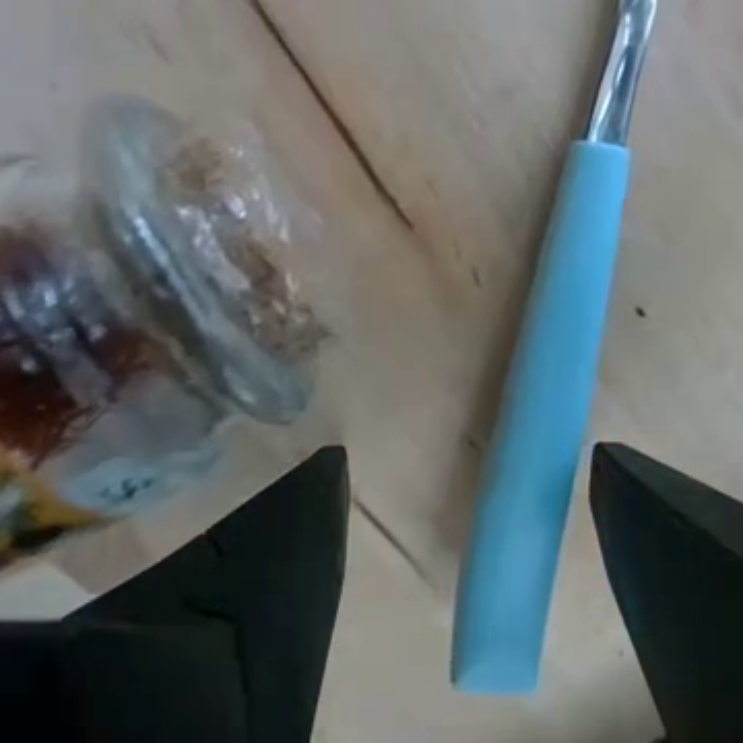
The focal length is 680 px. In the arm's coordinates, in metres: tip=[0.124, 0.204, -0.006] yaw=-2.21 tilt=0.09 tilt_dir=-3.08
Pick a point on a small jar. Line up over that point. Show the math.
Small jar: at (15, 415)
Spot straight below the gripper: (486, 480)
Offset right in the picture ≈ -0.053 m
Offset up in the picture ≈ 0.030 m
Picture right, in the arm's axes = (cos(yaw), sin(yaw)) = (cos(-2.21), sin(-2.21)) = (-0.597, -0.803)
Picture up, in the arm's axes = (-sin(yaw), cos(yaw)) = (0.803, -0.597)
Move = offset right · picture right + offset up · picture up = -0.053 · (-0.597, -0.803) + 0.030 · (0.803, -0.597) = (0.056, 0.025) m
Target = tip + move = (0.124, 0.204) + (0.056, 0.025) = (0.180, 0.229) m
Distance to move = √(0.056² + 0.025²) = 0.061 m
Lined up before the move (within 0.02 m)? 0.061 ≥ 0.02, so no
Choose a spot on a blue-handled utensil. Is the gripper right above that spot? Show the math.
Blue-handled utensil: at (539, 415)
Spot straight below the gripper: (486, 480)
Offset right in the picture ≈ 0.007 m
Offset up in the picture ≈ 0.014 m
Picture right, in the arm's axes = (cos(yaw), sin(yaw)) = (cos(-2.21), sin(-2.21)) = (-0.597, -0.803)
Picture up, in the arm's axes = (-sin(yaw), cos(yaw)) = (0.803, -0.597)
Move = offset right · picture right + offset up · picture up = 0.007 · (-0.597, -0.803) + 0.014 · (0.803, -0.597) = (0.007, -0.014) m
Target = tip + move = (0.124, 0.204) + (0.007, -0.014) = (0.131, 0.190) m
Distance to move = √(0.007² + (-0.014)²) = 0.016 m
Lined up (within 0.02 m)? 0.016 < 0.02, so yes
